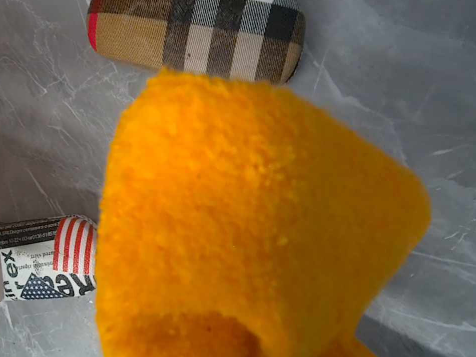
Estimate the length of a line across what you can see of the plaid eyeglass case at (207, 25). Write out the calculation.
Physical span ~ 15.8 cm
Edge pixels: (88, 11), (303, 38)
Span in the image = sqrt((303 - 88)**2 + (38 - 11)**2) = 217 px
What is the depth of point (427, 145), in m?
0.220
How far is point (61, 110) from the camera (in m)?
0.295
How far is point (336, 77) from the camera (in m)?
0.235
